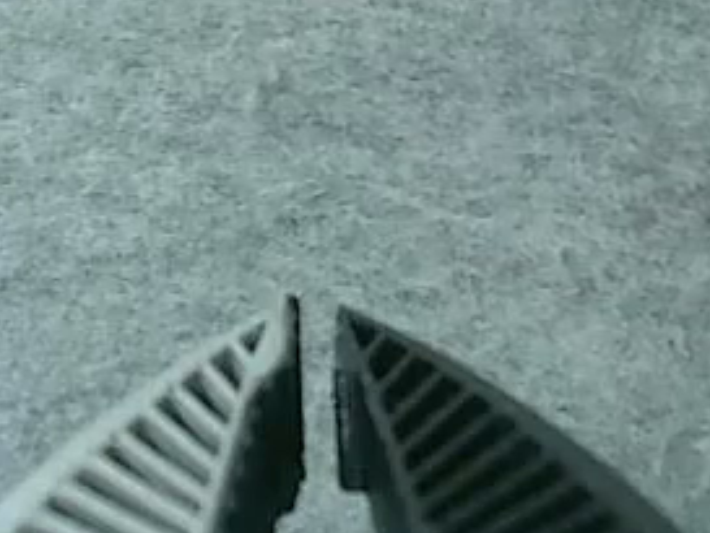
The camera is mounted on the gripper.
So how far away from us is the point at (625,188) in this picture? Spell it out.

Thirty centimetres

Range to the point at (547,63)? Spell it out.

Thirty-three centimetres

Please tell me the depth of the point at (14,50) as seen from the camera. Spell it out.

Thirty-four centimetres

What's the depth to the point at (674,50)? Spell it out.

Thirty-three centimetres

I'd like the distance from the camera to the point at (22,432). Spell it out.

Twenty-seven centimetres

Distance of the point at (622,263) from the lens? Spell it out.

Twenty-nine centimetres

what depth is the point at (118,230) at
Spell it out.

Thirty centimetres

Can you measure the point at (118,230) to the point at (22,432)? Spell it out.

Six centimetres

